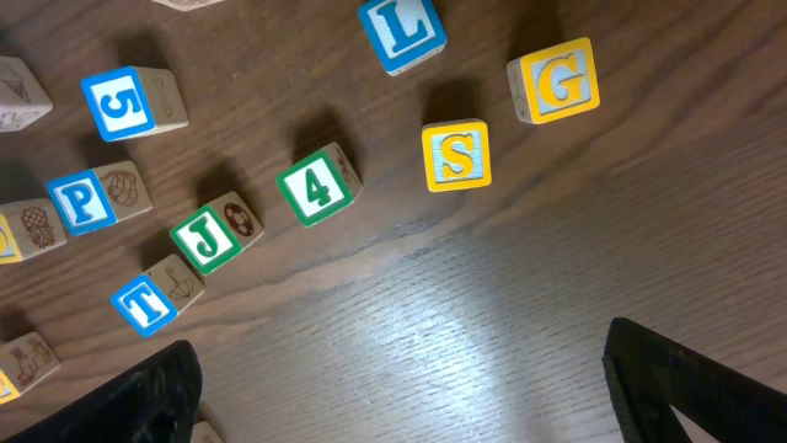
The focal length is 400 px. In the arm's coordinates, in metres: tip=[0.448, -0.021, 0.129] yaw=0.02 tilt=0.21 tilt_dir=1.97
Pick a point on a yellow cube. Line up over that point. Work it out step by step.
Yellow cube: at (553, 80)
Going straight down, the gripper lands at: (409, 224)
Gap right in the picture ≈ 0.063 m
Gap up in the picture ≈ 0.075 m
Picture right, in the arm's axes = (cos(yaw), sin(yaw)) = (cos(0.02), sin(0.02)) = (1.000, 0.020)
Picture up, in the arm's axes = (-sin(yaw), cos(yaw)) = (-0.020, 1.000)
Move = gap right * picture right + gap up * picture up = 0.063 * (1.000, 0.020) + 0.075 * (-0.020, 1.000) = (0.061, 0.076) m
Target = tip + move = (0.448, -0.021) + (0.061, 0.076) = (0.509, 0.055) m
Distance to move = sqrt(0.061^2 + 0.076^2) = 0.097 m
Lined up already (within 0.02 m)? 0.097 >= 0.02, so no
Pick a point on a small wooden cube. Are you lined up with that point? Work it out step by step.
Small wooden cube: at (26, 103)
Going straight down, the gripper lands at: (409, 224)
Gap right in the picture ≈ -0.202 m
Gap up in the picture ≈ 0.066 m
Picture right, in the arm's axes = (cos(yaw), sin(yaw)) = (cos(0.02), sin(0.02)) = (1.000, 0.020)
Picture up, in the arm's axes = (-sin(yaw), cos(yaw)) = (-0.020, 1.000)
Move = gap right * picture right + gap up * picture up = -0.202 * (1.000, 0.020) + 0.066 * (-0.020, 1.000) = (-0.203, 0.062) m
Target = tip + move = (0.448, -0.021) + (-0.203, 0.062) = (0.245, 0.041) m
Distance to move = sqrt((-0.203)^2 + 0.062^2) = 0.212 m
Lined up (within 0.02 m)? 0.212 >= 0.02, so no
